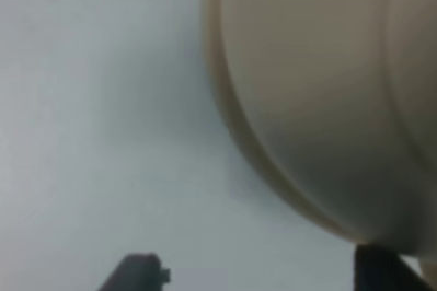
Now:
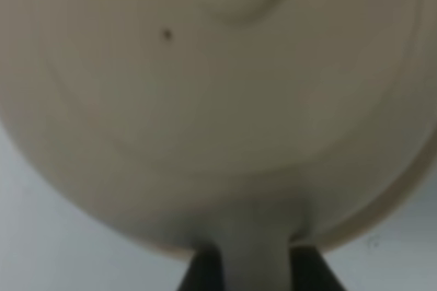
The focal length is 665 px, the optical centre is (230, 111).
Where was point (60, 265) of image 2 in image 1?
[254, 261]
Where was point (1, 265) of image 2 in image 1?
[193, 265]
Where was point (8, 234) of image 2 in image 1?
[198, 234]
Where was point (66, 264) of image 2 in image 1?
[260, 260]
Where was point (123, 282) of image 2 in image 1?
[321, 275]
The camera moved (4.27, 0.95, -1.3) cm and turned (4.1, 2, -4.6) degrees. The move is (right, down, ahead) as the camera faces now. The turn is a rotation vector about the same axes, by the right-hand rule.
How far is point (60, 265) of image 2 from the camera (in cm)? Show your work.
In image 1: (254, 261)
Lens distortion: small
Corrected for the turn = (254, 261) rotated by (-4.1, -2, 4.6) degrees = (217, 312)
Disparity in x = 217 - 60 = 157 px
Pixels from centre = 217 - 230 = -13 px
Depth = (focal length * move right - pixels from centre * move ahead) / disparity = (665 * 4.27 - (-13) * (-1.3)) / 157 = (2839.55 - 16.9) / 157 = 2822.65 / 157 = 18.0 cm
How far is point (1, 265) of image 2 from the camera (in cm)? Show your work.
In image 1: (193, 265)
Lens distortion: small
Corrected for the turn = (193, 265) rotated by (-4.1, -2, 4.6) degrees = (154, 312)
Disparity in x = 154 - 1 = 153 px
Pixels from centre = 154 - 230 = -76 px
Depth = (focal length * move right - pixels from centre * move ahead) / disparity = (665 * 4.27 - (-76) * (-1.3)) / 153 = (2839.55 - 98.8) / 153 = 2740.75 / 153 = 17.9 cm
